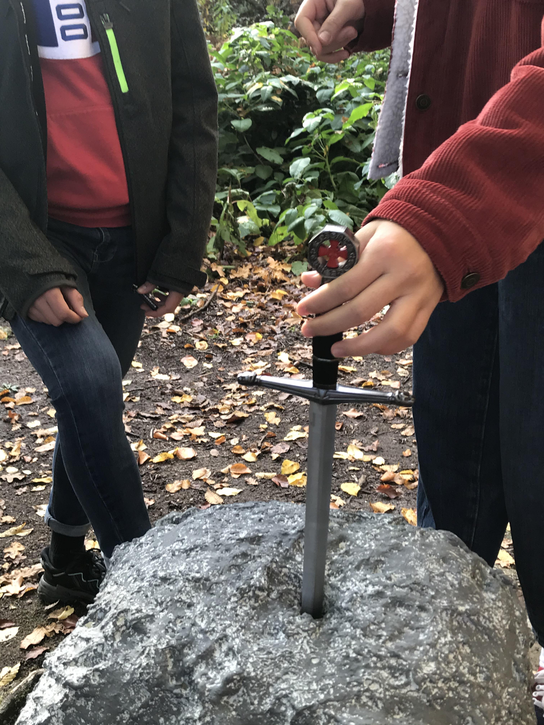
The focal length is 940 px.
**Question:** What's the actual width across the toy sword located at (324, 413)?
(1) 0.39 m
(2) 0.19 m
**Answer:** 2

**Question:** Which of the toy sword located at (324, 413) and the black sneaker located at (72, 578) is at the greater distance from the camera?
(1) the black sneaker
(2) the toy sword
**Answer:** 1

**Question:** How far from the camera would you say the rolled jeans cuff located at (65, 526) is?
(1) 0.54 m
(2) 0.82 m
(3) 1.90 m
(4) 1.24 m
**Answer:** 3

